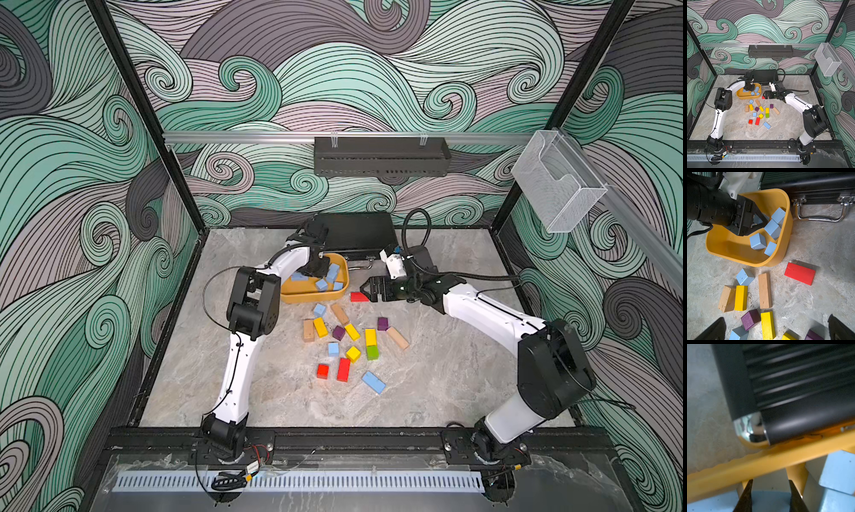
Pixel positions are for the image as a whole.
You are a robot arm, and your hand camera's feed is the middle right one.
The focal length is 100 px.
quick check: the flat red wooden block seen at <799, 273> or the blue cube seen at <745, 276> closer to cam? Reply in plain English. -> I'd say the flat red wooden block.
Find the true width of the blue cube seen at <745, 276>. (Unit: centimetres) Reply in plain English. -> roughly 3.9 centimeters
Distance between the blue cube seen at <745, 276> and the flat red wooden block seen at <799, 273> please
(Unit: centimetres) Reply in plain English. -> Straight line: 13.0 centimeters.
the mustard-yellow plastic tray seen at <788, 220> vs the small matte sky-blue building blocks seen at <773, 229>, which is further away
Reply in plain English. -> Looks like the small matte sky-blue building blocks.
